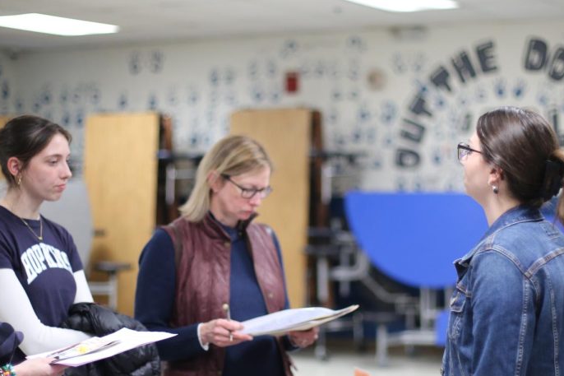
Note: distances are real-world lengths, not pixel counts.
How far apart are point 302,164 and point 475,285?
7.13 m

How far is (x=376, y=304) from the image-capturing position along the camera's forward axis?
29.6 feet

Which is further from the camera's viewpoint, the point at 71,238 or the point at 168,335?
the point at 71,238

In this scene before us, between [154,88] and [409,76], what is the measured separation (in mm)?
2864

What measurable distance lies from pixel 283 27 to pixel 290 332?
21.4ft

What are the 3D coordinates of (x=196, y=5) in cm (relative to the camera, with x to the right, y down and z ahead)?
(-67, -144, 793)

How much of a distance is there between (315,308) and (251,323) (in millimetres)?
182

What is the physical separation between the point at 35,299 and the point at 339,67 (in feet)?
23.2

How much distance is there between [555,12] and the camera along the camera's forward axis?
812cm

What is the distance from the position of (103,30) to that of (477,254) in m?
7.96

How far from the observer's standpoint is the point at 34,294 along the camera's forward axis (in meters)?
2.58

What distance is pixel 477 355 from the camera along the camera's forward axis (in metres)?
1.86

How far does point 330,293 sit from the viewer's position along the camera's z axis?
8.98 metres

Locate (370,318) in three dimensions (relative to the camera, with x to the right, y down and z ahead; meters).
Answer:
(0.75, 1.11, 8.41)

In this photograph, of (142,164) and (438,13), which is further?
(142,164)

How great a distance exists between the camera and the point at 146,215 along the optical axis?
9.79 metres

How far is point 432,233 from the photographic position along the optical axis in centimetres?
803

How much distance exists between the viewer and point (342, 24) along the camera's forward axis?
8926mm

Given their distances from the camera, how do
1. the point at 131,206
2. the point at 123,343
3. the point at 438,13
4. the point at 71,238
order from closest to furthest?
1. the point at 123,343
2. the point at 71,238
3. the point at 438,13
4. the point at 131,206

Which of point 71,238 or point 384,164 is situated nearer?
point 71,238

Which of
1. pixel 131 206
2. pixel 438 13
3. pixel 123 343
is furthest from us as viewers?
pixel 131 206

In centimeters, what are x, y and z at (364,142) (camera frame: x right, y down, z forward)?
(77, -42, 929)

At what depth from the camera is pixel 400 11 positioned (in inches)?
321
